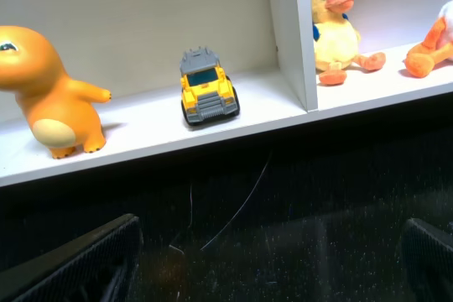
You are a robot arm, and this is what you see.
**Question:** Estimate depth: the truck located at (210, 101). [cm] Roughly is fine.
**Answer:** 29 cm or so.

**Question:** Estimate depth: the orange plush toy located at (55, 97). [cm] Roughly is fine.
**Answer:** 27 cm or so.

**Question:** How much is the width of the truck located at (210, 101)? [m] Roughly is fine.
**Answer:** I'd estimate 0.05 m.

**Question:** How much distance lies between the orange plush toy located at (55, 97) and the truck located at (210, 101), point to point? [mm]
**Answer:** About 155 mm apart.

